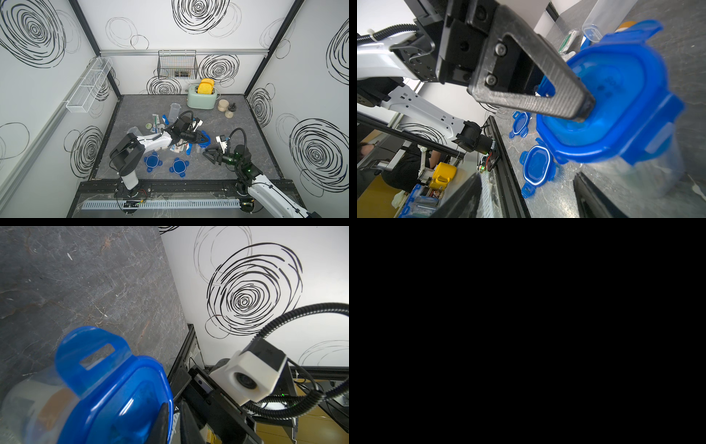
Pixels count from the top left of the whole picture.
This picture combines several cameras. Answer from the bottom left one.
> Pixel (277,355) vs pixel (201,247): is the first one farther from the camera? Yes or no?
no
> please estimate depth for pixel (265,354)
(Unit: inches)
4 inches
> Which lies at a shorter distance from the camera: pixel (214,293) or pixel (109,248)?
pixel (109,248)
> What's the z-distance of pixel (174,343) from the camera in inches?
17 inches
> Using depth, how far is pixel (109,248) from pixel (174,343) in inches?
12 inches
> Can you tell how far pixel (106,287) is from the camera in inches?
9 inches
